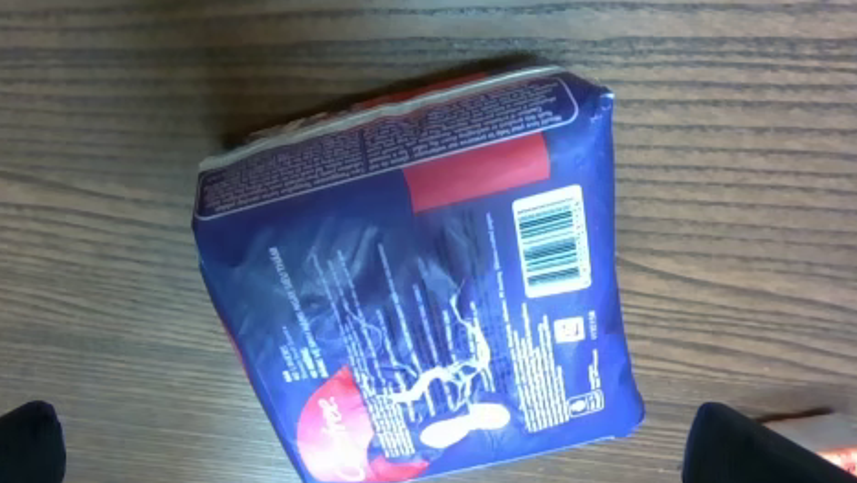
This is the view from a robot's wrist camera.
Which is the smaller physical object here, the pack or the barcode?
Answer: the barcode
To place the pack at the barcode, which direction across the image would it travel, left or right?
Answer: right
